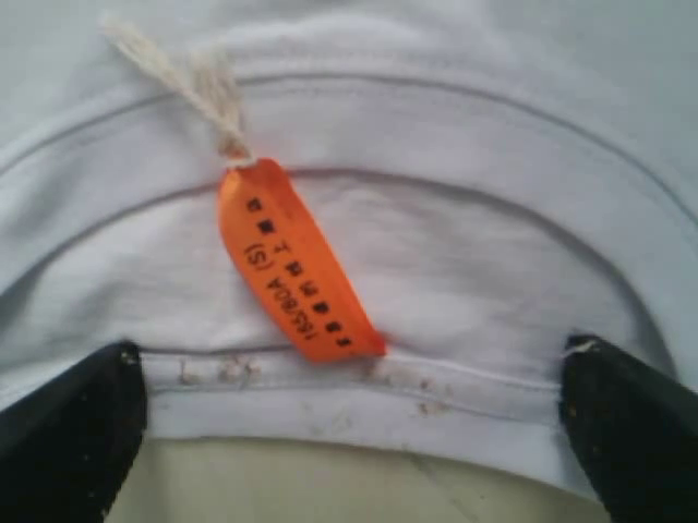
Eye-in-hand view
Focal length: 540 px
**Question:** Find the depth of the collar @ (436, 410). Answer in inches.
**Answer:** 4.9 inches

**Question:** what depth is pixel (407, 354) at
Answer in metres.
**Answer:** 0.118 metres

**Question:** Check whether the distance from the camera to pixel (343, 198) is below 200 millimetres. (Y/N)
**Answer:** Y

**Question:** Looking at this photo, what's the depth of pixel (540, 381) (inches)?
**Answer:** 4.8 inches

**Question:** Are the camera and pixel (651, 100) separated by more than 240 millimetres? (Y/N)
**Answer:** N

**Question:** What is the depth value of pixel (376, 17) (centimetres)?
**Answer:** 9.1 centimetres

